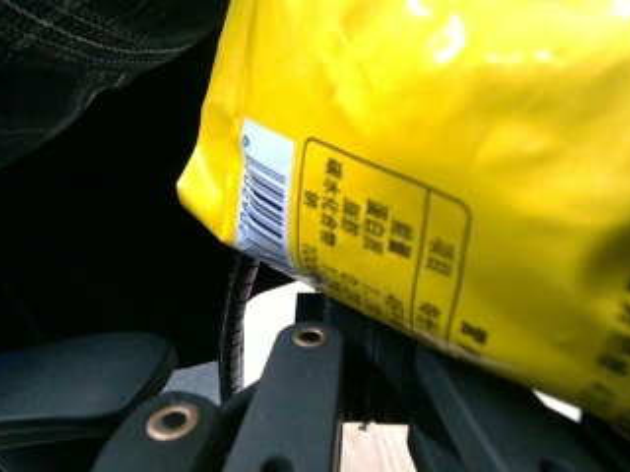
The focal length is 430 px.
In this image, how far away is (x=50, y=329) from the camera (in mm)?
793

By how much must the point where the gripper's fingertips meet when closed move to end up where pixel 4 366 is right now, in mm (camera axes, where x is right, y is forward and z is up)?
(-251, 220, -96)

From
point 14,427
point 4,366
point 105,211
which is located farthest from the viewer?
point 105,211

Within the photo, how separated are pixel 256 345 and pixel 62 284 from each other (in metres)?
0.566

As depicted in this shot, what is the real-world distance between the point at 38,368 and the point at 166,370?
9.8 centimetres

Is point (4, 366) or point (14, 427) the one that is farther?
point (4, 366)

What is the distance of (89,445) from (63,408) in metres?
0.057

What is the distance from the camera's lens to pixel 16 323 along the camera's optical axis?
786 millimetres

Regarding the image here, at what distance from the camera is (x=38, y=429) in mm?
269

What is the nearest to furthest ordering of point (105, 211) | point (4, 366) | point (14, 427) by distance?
1. point (14, 427)
2. point (4, 366)
3. point (105, 211)

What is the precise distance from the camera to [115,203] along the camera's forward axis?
2.340 ft

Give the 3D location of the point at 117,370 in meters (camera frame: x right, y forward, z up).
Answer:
(-0.140, 0.301, -0.095)

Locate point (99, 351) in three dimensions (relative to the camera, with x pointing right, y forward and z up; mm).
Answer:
(-164, 325, -88)

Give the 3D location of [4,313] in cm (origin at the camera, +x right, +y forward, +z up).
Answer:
(-56.8, 77.7, -14.2)

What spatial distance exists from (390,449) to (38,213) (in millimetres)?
717

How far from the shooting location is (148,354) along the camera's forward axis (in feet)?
1.038

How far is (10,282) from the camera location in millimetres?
763

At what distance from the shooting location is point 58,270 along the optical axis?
29.62 inches

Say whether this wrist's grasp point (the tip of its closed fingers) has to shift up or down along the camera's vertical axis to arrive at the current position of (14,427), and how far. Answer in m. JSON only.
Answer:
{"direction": "down", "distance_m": 0.116}

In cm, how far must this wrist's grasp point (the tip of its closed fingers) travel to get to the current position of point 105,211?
70.5

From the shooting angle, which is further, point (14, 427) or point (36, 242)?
point (36, 242)

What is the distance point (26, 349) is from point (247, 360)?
0.601ft

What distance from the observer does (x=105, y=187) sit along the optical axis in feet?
2.306

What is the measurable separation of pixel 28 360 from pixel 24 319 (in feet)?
1.848

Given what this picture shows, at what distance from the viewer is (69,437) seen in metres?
0.274
